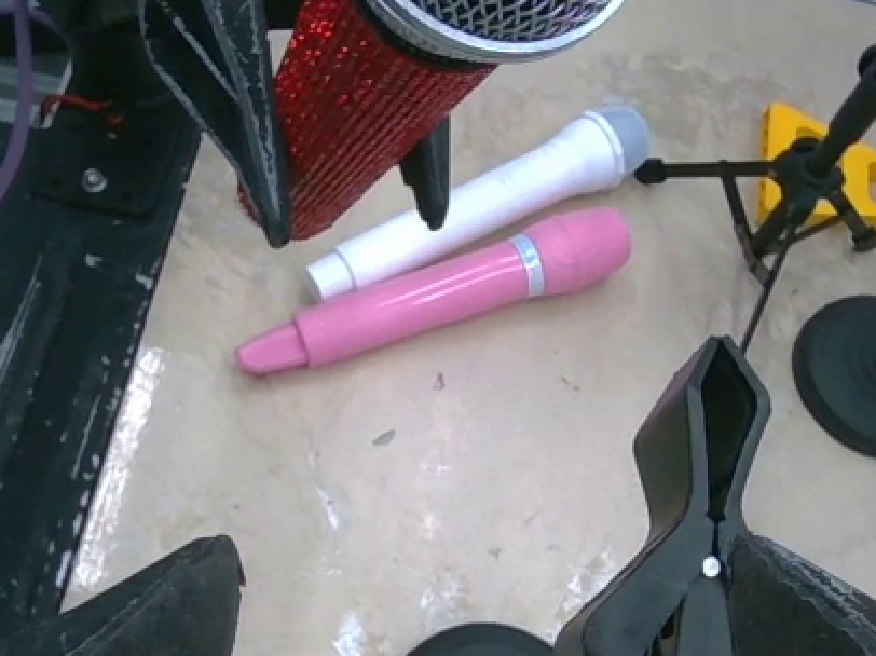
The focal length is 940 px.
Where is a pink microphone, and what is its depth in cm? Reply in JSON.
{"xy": [570, 249], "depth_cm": 53.6}
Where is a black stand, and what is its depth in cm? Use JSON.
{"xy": [874, 367], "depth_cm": 56.8}
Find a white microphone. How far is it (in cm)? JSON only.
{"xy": [590, 156], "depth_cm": 56.7}
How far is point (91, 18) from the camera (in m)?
0.47
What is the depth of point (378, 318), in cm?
51.1
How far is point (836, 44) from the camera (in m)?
0.70
